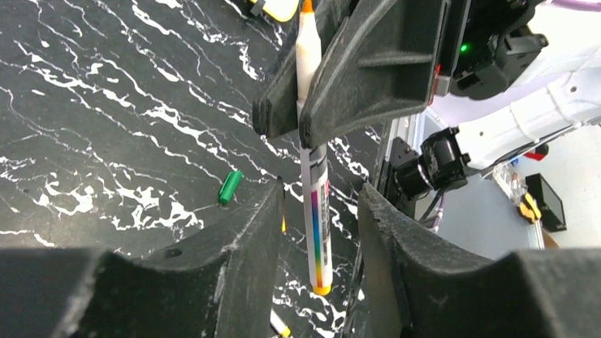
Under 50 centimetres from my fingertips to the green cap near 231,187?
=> yes
